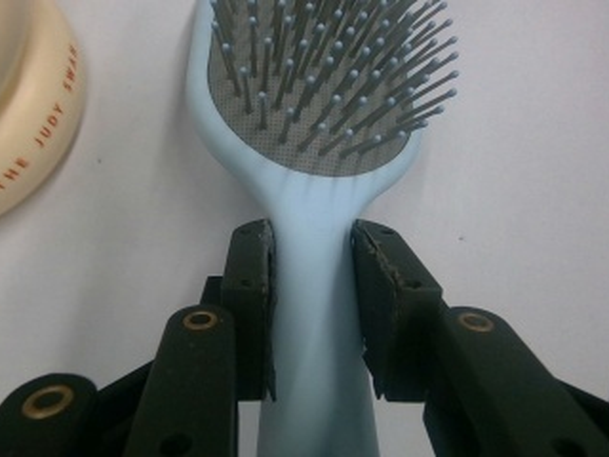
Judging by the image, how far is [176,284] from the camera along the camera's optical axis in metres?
0.131

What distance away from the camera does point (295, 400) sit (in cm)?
7.3

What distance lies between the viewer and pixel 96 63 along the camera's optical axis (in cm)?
15.5

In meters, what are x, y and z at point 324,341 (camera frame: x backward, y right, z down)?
(-0.077, 0.004, 0.021)

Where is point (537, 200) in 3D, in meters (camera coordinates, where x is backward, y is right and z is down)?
(-0.144, 0.078, -0.009)

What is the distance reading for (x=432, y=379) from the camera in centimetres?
6.8

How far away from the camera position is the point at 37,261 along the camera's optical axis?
131 mm

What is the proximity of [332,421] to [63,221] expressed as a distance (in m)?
0.114

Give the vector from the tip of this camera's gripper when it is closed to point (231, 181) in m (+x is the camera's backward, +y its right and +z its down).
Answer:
(-0.028, -0.027, -0.024)

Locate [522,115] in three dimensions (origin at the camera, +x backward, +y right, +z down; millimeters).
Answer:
(-153, 78, -41)

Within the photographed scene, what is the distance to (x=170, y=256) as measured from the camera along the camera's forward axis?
0.134 metres

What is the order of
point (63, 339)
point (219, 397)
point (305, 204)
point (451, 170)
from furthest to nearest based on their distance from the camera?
1. point (451, 170)
2. point (63, 339)
3. point (305, 204)
4. point (219, 397)

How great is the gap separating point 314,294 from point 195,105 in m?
0.048

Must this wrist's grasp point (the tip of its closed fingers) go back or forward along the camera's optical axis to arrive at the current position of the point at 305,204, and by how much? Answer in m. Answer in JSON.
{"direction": "back", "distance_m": 0.027}

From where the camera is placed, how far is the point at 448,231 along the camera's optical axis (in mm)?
140

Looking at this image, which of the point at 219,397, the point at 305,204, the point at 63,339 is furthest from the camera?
the point at 63,339

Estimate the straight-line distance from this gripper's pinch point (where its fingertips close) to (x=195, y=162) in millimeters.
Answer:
59

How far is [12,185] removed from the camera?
119 mm

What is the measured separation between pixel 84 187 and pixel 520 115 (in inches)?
6.20

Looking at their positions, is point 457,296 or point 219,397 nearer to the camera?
point 219,397

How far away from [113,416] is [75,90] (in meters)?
0.113

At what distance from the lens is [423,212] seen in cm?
14.1

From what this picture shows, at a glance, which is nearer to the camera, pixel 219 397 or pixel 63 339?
pixel 219 397

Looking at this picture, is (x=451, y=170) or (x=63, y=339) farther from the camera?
(x=451, y=170)

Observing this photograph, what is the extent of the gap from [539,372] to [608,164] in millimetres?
124

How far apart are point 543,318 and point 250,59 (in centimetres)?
11.6

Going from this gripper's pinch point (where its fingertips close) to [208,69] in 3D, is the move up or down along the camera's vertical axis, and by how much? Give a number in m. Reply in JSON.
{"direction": "up", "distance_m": 0.043}
